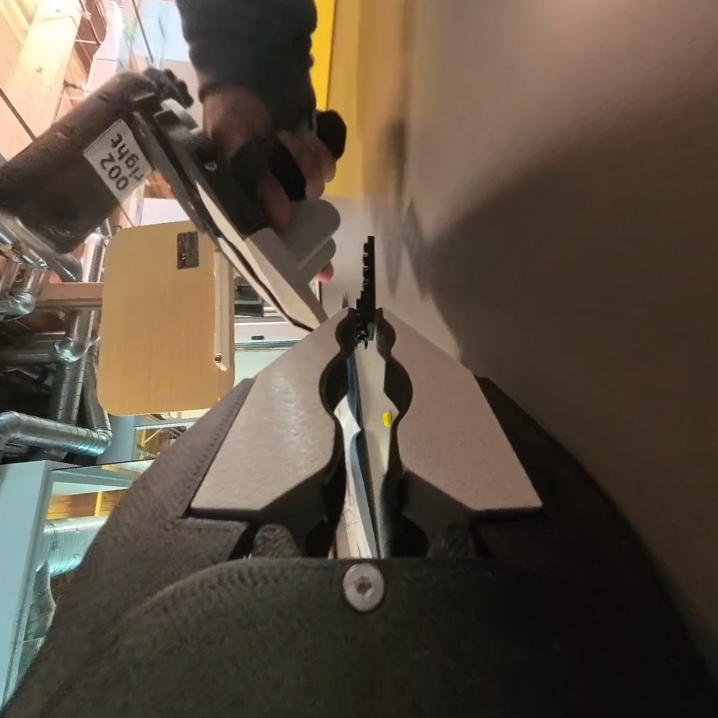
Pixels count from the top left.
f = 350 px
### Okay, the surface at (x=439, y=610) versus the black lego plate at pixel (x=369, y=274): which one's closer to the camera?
the surface at (x=439, y=610)

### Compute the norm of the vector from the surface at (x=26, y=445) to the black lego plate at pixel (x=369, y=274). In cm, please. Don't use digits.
three hundred fifty-nine centimetres

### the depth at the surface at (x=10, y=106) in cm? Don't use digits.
two hundred eighty-nine centimetres

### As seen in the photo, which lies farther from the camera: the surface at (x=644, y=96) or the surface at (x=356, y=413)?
the surface at (x=356, y=413)

